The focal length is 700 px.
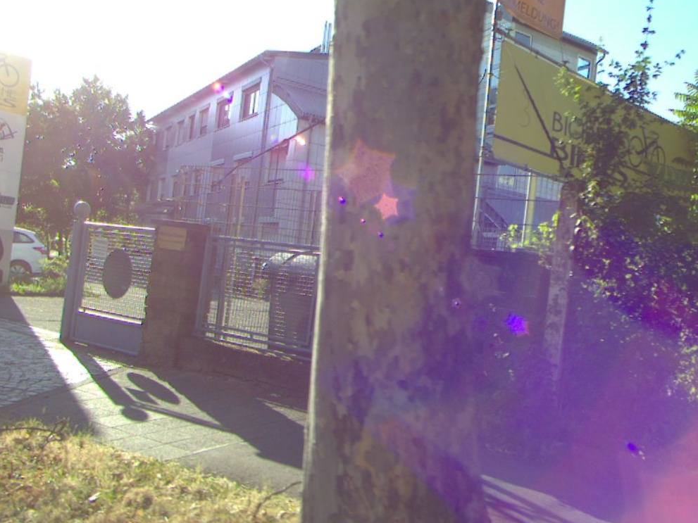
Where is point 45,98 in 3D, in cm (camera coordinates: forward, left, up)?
(5133, 2103, 1091)

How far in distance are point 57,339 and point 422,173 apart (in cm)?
827

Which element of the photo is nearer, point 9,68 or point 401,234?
point 401,234

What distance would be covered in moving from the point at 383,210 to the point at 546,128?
3.84 metres

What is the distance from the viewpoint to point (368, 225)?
242 cm

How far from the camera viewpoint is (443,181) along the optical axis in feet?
7.83

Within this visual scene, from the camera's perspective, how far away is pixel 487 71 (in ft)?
7.82

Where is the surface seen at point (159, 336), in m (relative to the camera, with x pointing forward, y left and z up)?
(8.06, 2.11, -0.82)

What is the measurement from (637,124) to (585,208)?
29.2 inches

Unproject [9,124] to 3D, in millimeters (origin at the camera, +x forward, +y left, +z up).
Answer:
(16234, 7411, 2896)

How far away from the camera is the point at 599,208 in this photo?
503cm

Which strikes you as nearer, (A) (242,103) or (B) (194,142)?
(A) (242,103)

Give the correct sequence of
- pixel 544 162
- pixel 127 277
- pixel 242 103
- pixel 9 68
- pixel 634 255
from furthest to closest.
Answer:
pixel 242 103
pixel 9 68
pixel 127 277
pixel 544 162
pixel 634 255

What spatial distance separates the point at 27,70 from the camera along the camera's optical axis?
53.9 ft

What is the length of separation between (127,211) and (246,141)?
23.8 metres

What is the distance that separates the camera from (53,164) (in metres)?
49.2

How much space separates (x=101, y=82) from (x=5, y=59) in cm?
4004

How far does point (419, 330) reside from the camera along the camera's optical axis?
238 cm

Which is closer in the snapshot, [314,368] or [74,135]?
[314,368]

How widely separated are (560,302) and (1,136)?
1452 cm

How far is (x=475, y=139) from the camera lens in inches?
96.2

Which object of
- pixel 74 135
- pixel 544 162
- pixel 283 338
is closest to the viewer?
pixel 544 162

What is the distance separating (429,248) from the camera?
94.4 inches
